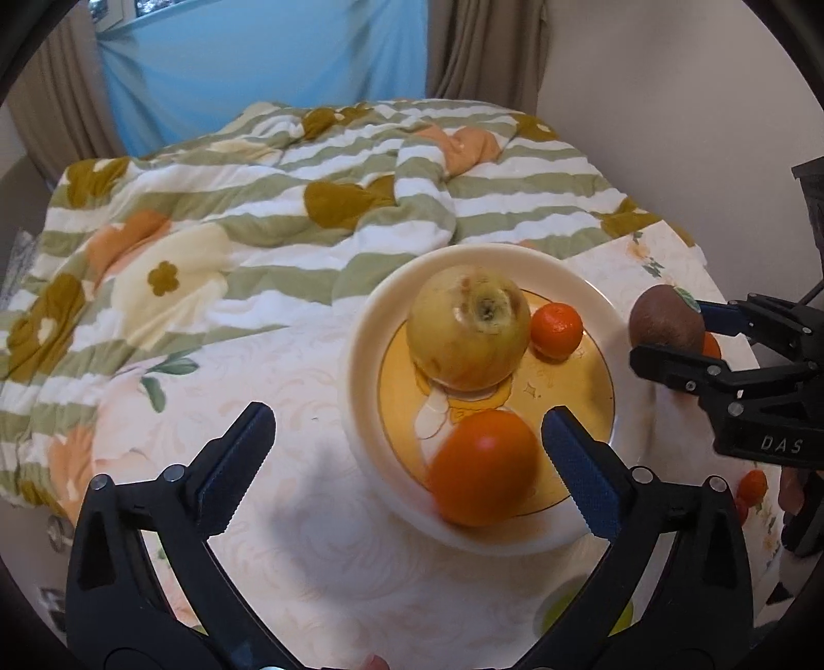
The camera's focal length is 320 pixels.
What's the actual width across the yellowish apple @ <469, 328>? 2.6 inches
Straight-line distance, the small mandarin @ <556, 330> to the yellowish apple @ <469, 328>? 2.9 inches
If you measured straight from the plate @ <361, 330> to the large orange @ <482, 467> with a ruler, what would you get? 4.0 inches
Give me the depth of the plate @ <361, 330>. 7.2 inches
